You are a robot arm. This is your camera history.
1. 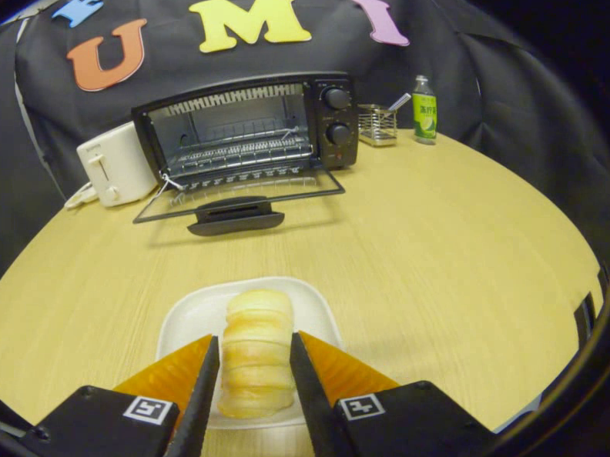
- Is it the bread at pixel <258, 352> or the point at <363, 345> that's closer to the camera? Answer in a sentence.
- Between the bread at pixel <258, 352> and the point at <363, 345>, the one more in the foreground is the bread at pixel <258, 352>.
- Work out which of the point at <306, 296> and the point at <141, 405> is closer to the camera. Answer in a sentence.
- Of the point at <306, 296> and the point at <141, 405>, the shallower in depth is the point at <141, 405>.
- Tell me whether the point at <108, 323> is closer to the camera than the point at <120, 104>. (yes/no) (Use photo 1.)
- yes
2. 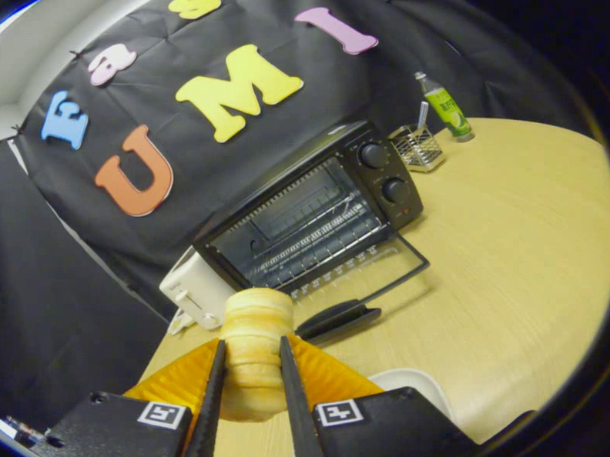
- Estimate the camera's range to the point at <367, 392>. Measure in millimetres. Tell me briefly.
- The depth of the point at <367, 392> is 79 millimeters.
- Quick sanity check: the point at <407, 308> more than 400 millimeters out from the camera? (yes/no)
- no
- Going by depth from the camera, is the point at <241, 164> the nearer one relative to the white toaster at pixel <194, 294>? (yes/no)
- no
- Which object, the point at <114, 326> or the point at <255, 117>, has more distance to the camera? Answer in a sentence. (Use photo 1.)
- Between the point at <114, 326> and the point at <255, 117>, the more distant from the lens is the point at <255, 117>.
